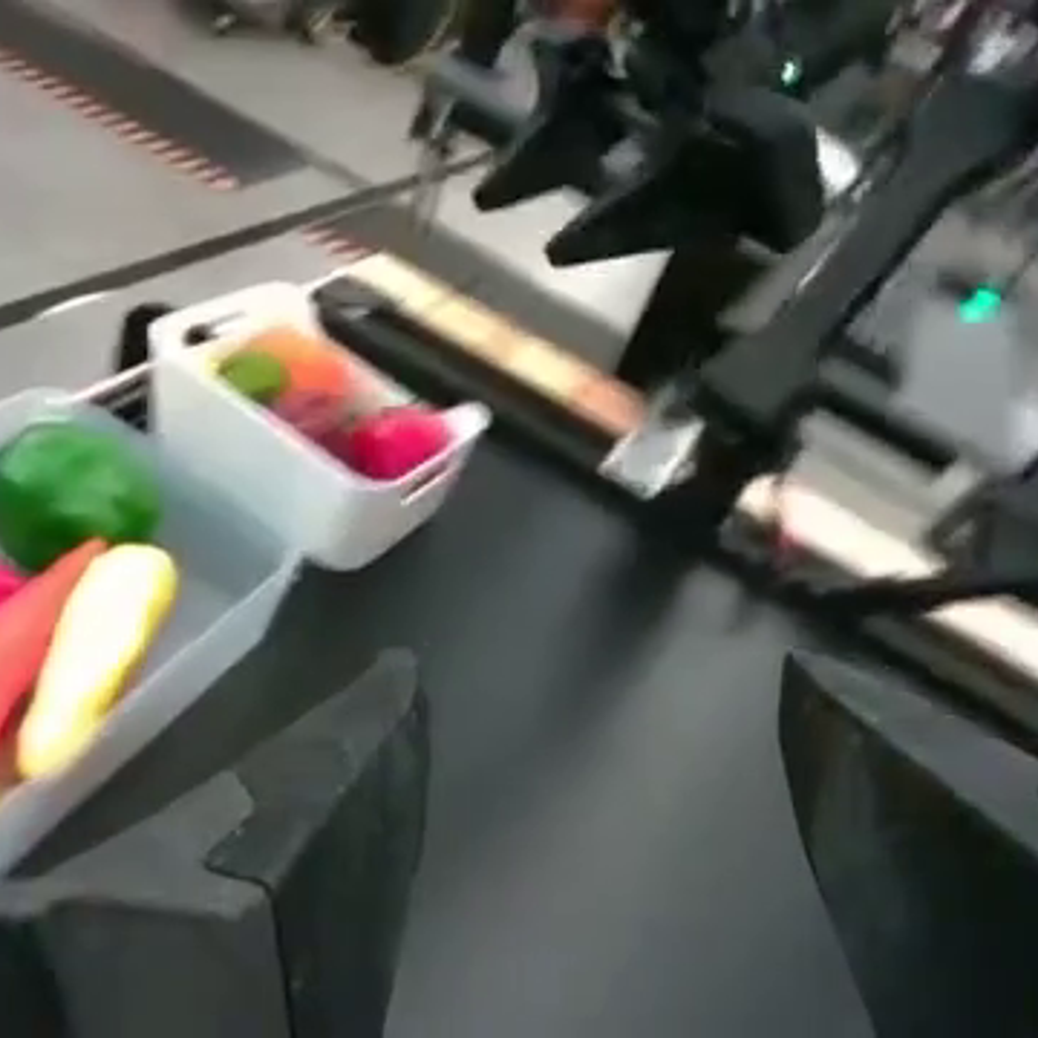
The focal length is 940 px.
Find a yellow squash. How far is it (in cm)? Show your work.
Pixel: (122, 601)
Edge pixels: (21, 768), (153, 548)
Size in the image = sqrt((153 - 21)^2 + (768 - 548)^2) = 257 px
True size: about 11.8 cm
Distance from the camera = focal length * true size / size in the image = 940 * 11.8 / 257 = 43.2 cm
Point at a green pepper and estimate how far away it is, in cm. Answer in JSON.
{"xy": [70, 488], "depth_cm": 47.9}
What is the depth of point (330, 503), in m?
0.561
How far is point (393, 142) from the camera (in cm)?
374.9
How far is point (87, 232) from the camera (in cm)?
244.5
